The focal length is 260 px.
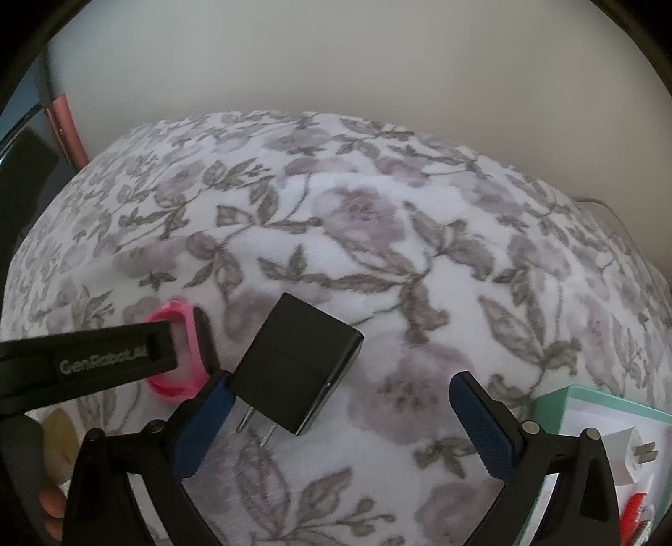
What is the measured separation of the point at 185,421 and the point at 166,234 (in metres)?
0.174

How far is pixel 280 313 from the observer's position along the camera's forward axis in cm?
11.0

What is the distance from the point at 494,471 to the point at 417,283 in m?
0.113

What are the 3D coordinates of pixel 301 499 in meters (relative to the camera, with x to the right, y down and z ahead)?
(-0.018, 0.096, 0.093)

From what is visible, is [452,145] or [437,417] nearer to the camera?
[437,417]

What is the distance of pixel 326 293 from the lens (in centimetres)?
14.8

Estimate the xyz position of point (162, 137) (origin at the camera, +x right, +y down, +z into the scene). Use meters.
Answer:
(-0.316, -0.282, 0.311)

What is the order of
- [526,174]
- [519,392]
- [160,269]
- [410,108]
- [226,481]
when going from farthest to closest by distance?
1. [410,108]
2. [526,174]
3. [160,269]
4. [519,392]
5. [226,481]

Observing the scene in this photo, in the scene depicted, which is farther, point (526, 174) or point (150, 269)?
point (526, 174)

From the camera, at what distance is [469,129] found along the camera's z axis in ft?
0.837

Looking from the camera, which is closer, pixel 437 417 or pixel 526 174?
pixel 437 417

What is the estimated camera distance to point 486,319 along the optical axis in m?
0.139

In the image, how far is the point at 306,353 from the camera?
10.3 cm

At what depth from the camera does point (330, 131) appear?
25.9 cm

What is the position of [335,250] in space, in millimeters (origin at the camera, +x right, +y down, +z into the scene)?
(-3, -29, 163)

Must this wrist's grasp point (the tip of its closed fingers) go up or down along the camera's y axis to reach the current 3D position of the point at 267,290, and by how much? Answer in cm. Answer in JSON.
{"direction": "up", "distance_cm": 4.0}

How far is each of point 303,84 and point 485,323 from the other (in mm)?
386

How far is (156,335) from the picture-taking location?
0.097 m

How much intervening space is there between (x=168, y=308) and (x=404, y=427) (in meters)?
0.146

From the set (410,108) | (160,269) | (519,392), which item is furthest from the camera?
(410,108)

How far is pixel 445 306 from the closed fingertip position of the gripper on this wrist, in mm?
69

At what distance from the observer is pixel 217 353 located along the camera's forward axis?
0.129 meters

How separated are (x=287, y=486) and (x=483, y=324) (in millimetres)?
139

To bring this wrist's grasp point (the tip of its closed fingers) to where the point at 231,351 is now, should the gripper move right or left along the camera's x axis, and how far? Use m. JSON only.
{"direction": "left", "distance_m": 0.061}

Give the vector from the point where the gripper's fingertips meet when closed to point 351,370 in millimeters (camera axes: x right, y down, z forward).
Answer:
(4, 1, -3)

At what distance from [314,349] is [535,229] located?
22.1 centimetres

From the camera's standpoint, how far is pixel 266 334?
0.350 ft
